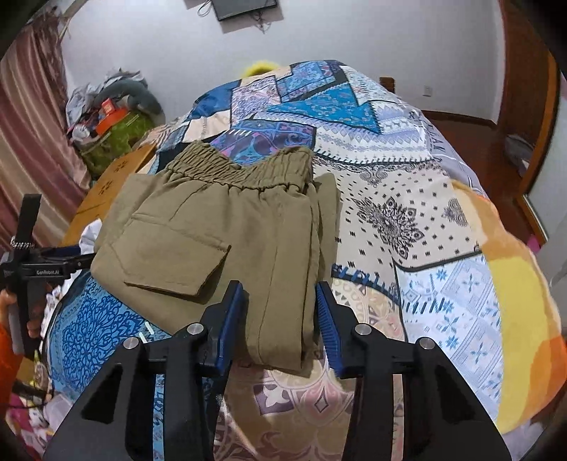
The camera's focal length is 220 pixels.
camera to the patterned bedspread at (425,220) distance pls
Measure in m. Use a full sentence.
The distance from the camera to the patterned bedspread at (425,220) is 0.239 m.
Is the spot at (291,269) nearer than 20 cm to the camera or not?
yes
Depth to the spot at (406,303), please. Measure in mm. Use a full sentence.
The spot at (406,303) lies at roughly 186 mm from the camera.
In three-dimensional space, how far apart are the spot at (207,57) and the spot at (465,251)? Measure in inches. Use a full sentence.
As the crow flies, the spot at (207,57) to the spot at (465,251) is 68.2 in.
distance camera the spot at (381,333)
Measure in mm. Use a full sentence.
The distance between the lens and the spot at (381,333) is 71 mm.
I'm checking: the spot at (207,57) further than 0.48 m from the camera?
yes
